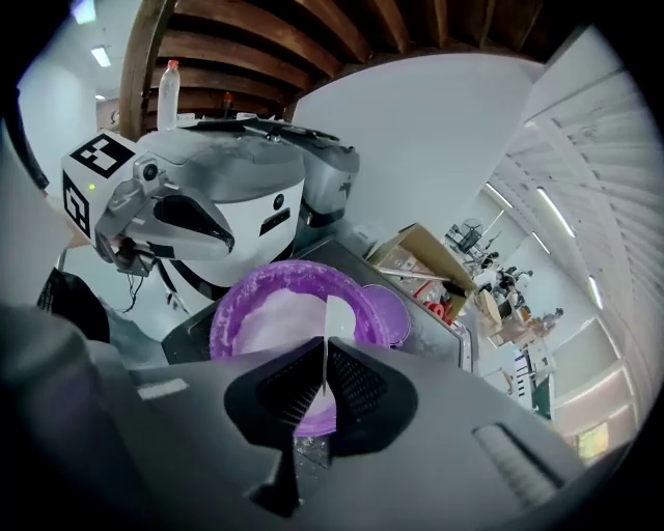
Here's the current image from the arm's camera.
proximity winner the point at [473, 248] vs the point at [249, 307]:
The point at [249, 307]
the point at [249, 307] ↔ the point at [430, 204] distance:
53.5 inches
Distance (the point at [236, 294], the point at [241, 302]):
0.7 inches
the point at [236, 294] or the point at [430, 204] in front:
The point at [236, 294]
